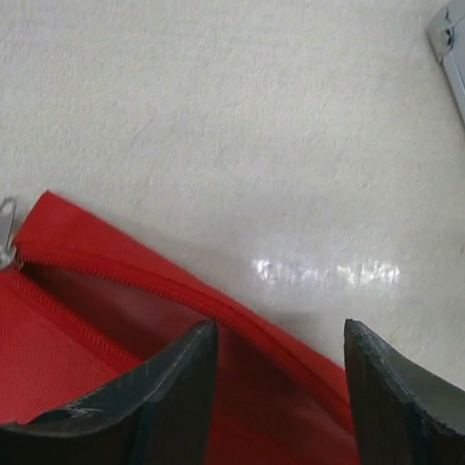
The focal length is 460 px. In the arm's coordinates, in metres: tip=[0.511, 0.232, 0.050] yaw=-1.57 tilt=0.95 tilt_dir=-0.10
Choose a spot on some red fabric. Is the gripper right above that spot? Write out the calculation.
Red fabric: at (93, 303)
Spot straight below the gripper: (275, 330)
Gap right in the image ~ -0.063 m
Gap up in the image ~ 0.009 m
Image right, in the arm's axes = (cos(yaw), sin(yaw)) = (cos(-1.57), sin(-1.57)) = (0.001, -1.000)
Image up, in the arm's axes = (-sin(yaw), cos(yaw)) = (1.000, 0.001)
Move = gap right * image right + gap up * image up = -0.063 * (0.001, -1.000) + 0.009 * (1.000, 0.001) = (0.009, 0.063) m
Goal = tip + move = (0.511, 0.232) + (0.009, 0.063) = (0.520, 0.295) m
Length of the move = sqrt(0.009**2 + 0.063**2) = 0.064 m
Lined up (within 0.02 m)? 0.064 >= 0.02, so no
